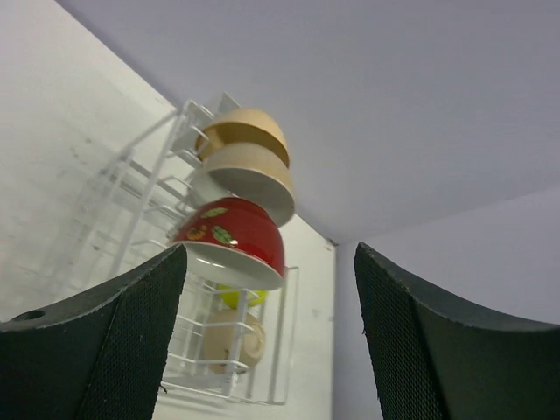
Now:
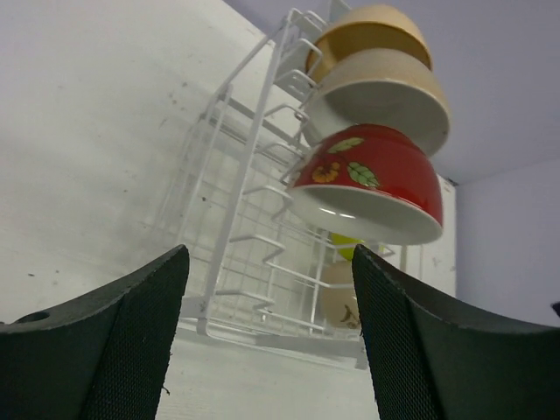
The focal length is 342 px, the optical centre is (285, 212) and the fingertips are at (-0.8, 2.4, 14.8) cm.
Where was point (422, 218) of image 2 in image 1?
[268, 270]
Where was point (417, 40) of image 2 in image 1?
[279, 141]
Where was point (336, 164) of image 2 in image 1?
[204, 227]
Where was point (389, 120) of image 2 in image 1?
[255, 195]
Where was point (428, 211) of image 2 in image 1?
[272, 266]
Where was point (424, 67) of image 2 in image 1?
[280, 162]
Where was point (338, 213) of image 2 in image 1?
[211, 263]
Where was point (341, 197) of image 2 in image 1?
[209, 251]
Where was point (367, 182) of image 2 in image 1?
[225, 241]
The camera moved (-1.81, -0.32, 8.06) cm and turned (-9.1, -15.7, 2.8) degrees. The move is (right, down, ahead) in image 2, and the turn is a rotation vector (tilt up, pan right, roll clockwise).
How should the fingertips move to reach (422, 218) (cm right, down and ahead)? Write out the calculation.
Match in image 1: (268, 270)
Lens distortion: small
Corrected for the turn = (268, 270) rotated by (9.1, 15.7, -2.8) degrees = (364, 214)
Disparity in x = 364 - 422 = -58 px
Pixels from centre = 364 - 285 = 79 px
Depth = (focal length * move right - pixels from centre * move ahead) / disparity = (342 * (-1.81) - 79 * 8.06) / (-58) = (-619.02 - 636.74) / (-58) = -1255.76 / (-58) = 21.7 cm
Right of the camera = (x - centre x) * depth / focal length = (422 - 285) * 21.7 / 342 = 8.7 cm
Down from the camera = (y - centre y) * depth / focal length = (218 - 212) * 21.7 / 342 = 0.4 cm
From the fingertips = (right, down, depth) - fingertips = (8.7, 0.4, 21.7) - (-0.8, 2.4, 14.8) = (9.5, -2.0, 6.9) cm
Between the fingers? no
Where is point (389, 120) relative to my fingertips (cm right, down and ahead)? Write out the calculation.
Match in image 1: (255, 195)
Lens distortion: small
Corrected for the turn = (255, 195) rotated by (9.1, 15.7, -2.8) degrees = (348, 138)
Disparity in x = 348 - 389 = -41 px
Pixels from centre = 348 - 285 = 63 px
Depth = (focal length * move right - pixels from centre * move ahead) / disparity = (342 * (-1.81) - 63 * 8.06) / (-41) = (-619.02 - 507.78) / (-41) = -1126.8 / (-41) = 27.5 cm
Right of the camera = (x - centre x) * depth / focal length = (389 - 285) * 27.5 / 342 = 8.4 cm
Down from the camera = (y - centre y) * depth / focal length = (120 - 212) * 27.5 / 342 = -7.4 cm
From the fingertips = (right, down, depth) - fingertips = (8.4, -7.4, 27.5) - (-0.8, 2.4, 14.8) = (9.2, -9.8, 12.7) cm
Between the fingers? no
